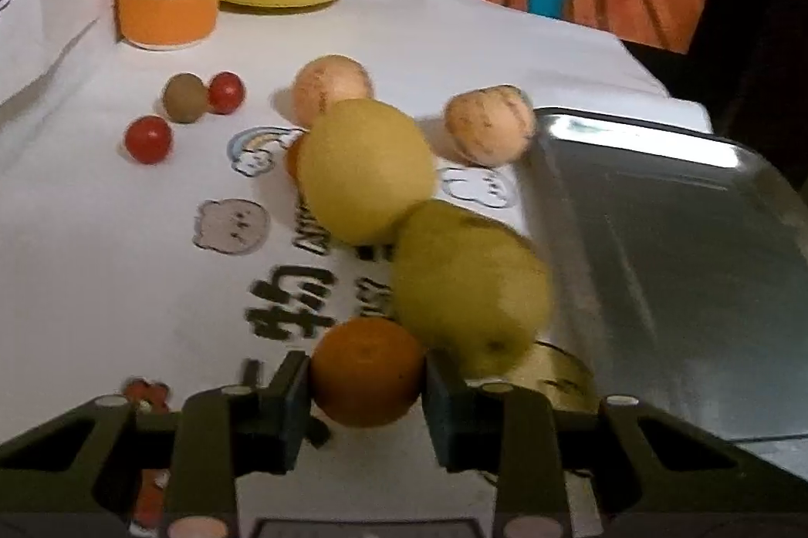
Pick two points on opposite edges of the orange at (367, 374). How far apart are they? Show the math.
True size ≈ 2.9 cm
Edge pixels: (367, 317), (367, 428)
Size in the image = 428 - 317 = 111 px
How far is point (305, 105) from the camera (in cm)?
31.4
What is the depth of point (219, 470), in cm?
7.3
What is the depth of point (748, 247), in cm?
28.7
